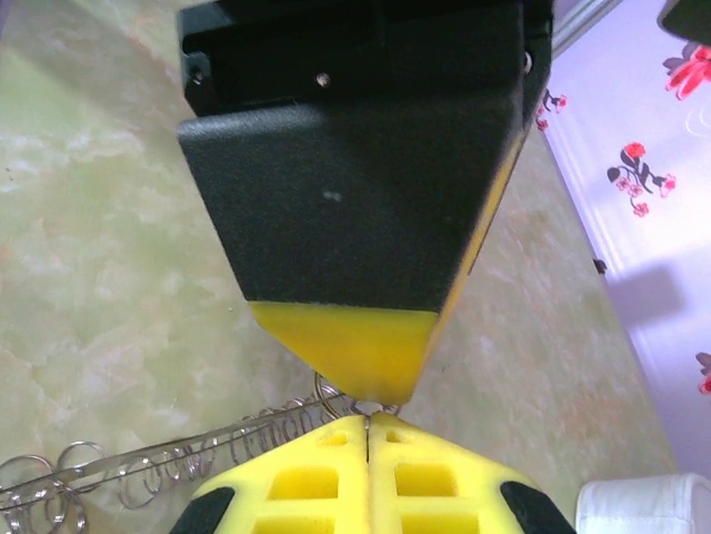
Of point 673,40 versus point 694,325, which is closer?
point 694,325

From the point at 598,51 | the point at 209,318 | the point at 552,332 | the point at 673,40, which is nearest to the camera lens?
the point at 209,318

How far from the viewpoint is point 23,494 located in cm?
18.8

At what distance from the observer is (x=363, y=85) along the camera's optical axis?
0.07m

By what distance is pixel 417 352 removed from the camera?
7.5 centimetres

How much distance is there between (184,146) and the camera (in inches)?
3.06

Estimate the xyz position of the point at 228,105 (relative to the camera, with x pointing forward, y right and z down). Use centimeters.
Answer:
(7.8, -2.4, -3.0)

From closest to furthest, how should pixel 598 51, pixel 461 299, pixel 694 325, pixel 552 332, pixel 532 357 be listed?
pixel 461 299
pixel 532 357
pixel 552 332
pixel 694 325
pixel 598 51

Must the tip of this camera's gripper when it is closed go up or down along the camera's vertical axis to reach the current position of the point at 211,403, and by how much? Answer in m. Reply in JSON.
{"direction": "down", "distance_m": 0.042}

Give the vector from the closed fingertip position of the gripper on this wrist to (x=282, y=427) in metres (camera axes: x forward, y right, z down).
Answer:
(0.175, -0.049, 0.063)

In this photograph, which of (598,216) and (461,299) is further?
(598,216)

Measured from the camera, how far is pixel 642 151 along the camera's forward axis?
639 millimetres

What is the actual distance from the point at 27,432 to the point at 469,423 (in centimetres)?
29.8

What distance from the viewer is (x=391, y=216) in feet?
0.21

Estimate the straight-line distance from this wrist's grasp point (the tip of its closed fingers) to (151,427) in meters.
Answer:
0.18

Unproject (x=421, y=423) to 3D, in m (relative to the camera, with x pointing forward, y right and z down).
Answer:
(0.330, 0.048, 0.119)

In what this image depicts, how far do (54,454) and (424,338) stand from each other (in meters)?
0.21

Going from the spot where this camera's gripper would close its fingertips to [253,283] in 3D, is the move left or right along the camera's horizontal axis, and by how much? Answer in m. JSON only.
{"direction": "left", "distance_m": 0.021}

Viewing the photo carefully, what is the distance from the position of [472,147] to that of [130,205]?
0.881 feet

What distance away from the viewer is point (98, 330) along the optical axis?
0.762 ft

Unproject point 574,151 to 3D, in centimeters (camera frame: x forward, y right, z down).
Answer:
(72.7, 36.6, -19.6)

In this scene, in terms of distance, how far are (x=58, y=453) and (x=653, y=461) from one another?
587 mm

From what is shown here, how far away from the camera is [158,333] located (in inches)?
9.83

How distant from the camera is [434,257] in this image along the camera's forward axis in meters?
0.07

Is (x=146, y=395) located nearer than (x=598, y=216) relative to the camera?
Yes

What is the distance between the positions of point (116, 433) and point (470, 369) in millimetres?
281

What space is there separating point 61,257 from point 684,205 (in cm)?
70.7
